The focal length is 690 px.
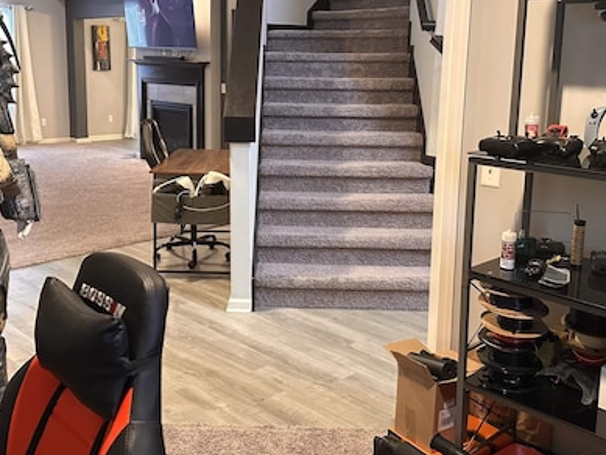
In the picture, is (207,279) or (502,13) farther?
(207,279)

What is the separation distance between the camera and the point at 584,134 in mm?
2015

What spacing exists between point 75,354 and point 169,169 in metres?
3.22

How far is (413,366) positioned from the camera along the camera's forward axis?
2381mm

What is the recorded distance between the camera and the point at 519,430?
2505 mm

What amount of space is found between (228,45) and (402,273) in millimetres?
4202

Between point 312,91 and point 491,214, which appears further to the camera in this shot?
point 312,91

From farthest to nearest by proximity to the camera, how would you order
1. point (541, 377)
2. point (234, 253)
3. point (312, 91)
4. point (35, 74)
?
1. point (35, 74)
2. point (312, 91)
3. point (234, 253)
4. point (541, 377)

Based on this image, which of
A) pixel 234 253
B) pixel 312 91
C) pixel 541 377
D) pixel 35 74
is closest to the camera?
pixel 541 377

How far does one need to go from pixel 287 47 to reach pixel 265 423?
3.30 m

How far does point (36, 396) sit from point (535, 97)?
5.74 ft

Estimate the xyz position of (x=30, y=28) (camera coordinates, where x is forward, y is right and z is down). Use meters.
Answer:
(9.44, -3.84, -2.79)

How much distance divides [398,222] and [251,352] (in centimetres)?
134

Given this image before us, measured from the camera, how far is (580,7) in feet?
6.94

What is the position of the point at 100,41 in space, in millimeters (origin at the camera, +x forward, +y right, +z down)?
(10182, -3062, -2811)

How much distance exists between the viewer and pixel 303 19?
5550mm

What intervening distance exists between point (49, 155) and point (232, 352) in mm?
6489

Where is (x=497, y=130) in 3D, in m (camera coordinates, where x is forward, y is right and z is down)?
(2.37, 0.66, -0.33)

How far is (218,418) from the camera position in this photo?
2744 mm

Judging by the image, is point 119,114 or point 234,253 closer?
point 234,253

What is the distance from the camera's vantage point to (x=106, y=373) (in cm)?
108

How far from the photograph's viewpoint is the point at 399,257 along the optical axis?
4.05 metres

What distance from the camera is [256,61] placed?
12.6 ft
